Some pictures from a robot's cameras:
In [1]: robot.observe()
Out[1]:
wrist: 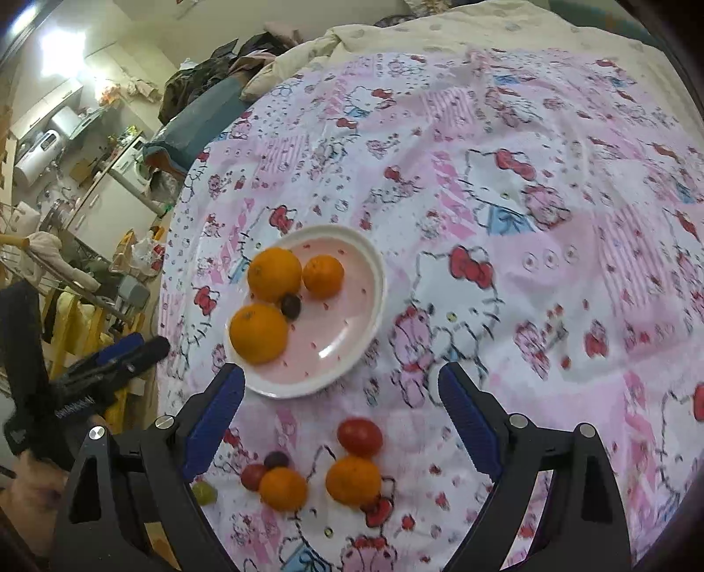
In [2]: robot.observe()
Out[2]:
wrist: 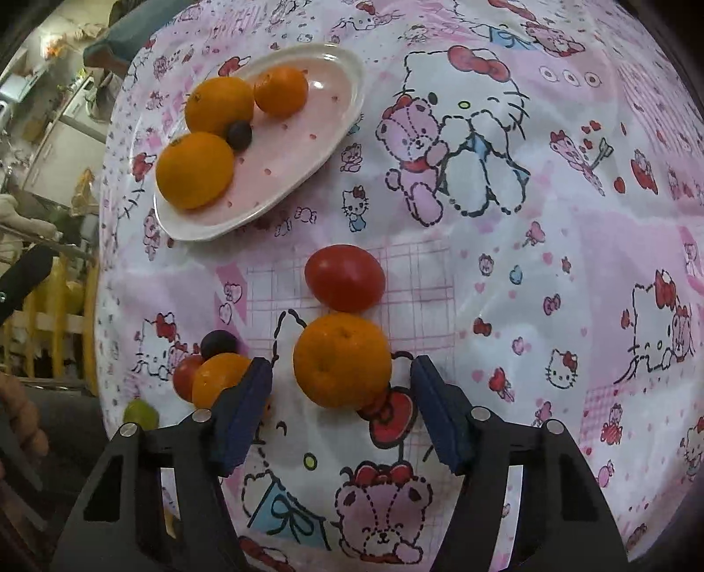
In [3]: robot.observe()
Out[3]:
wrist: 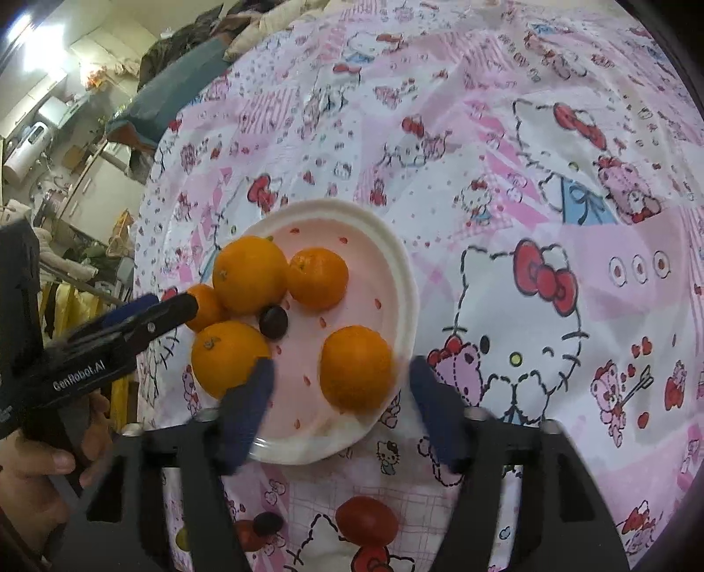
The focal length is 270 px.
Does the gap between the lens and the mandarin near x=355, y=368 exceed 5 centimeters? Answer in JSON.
{"answer": true}

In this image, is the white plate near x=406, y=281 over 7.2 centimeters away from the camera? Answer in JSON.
{"answer": true}

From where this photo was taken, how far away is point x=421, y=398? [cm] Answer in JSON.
{"answer_cm": 9}

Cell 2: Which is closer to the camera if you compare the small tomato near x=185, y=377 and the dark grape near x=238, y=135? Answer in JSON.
{"answer": "small tomato"}

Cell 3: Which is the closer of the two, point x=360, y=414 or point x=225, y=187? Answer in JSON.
{"answer": "point x=360, y=414"}

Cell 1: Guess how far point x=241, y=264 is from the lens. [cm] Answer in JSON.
{"answer_cm": 36}

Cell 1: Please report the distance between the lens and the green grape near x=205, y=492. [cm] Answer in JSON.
{"answer_cm": 20}

